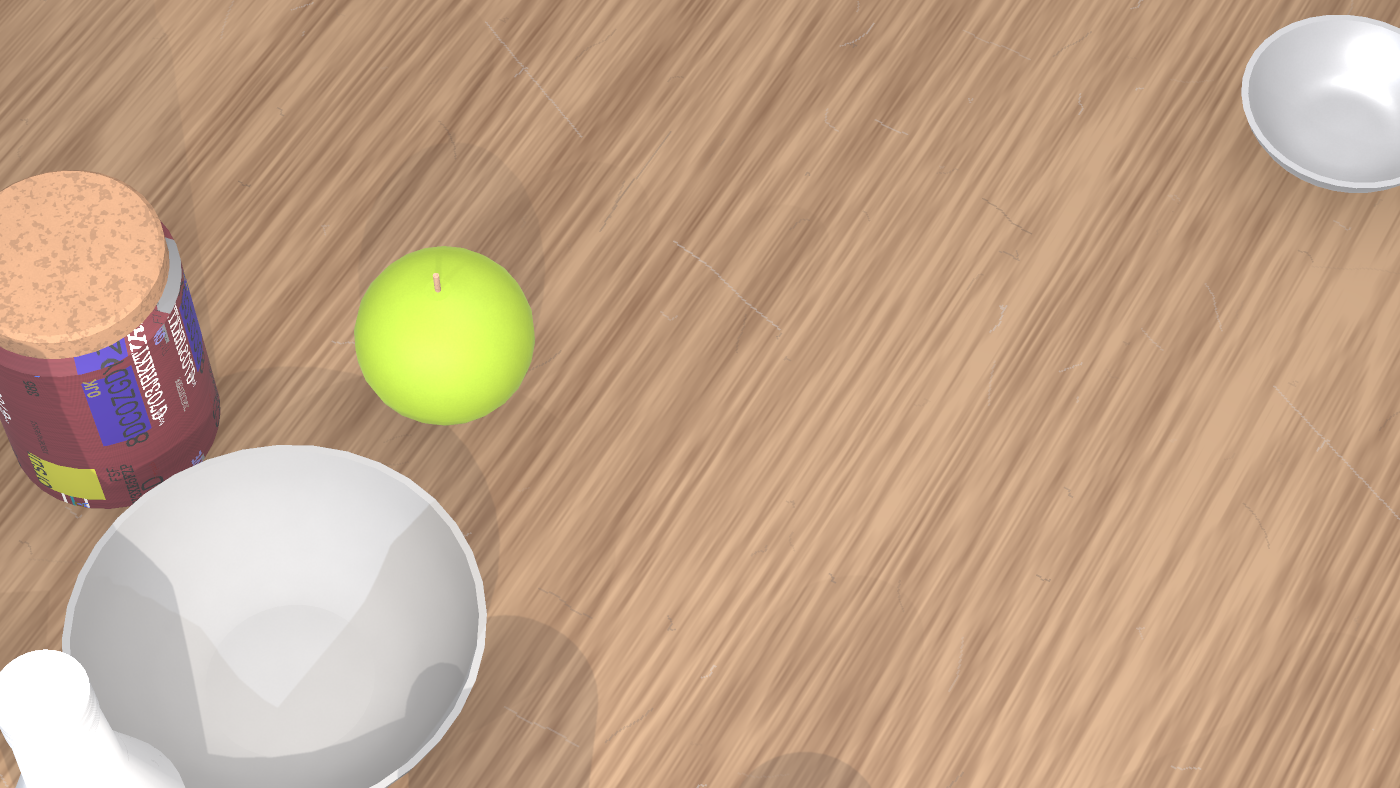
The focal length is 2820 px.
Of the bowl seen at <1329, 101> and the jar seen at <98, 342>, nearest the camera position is the jar.
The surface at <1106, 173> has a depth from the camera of 124.0 cm.
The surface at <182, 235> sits 122.4 cm from the camera.
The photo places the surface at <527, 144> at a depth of 124.9 cm.
